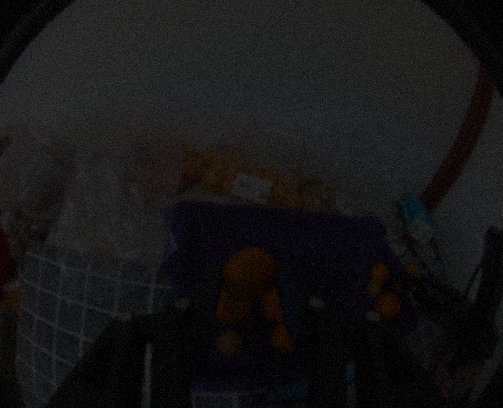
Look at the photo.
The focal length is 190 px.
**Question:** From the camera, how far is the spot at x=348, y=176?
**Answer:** Depth: 33.3 cm.

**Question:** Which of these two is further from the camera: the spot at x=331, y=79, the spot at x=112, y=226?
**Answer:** The farther one is the spot at x=331, y=79.

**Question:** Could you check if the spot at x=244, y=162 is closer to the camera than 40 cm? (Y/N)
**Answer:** Y

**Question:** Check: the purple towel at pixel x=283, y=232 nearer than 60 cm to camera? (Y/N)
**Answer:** Y

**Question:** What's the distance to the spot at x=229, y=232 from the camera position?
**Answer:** The spot at x=229, y=232 sits about 24.5 cm away.

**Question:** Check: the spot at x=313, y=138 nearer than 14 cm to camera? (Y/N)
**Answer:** N

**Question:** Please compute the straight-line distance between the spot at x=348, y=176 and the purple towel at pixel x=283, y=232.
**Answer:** Around 18.6 cm, point to point.

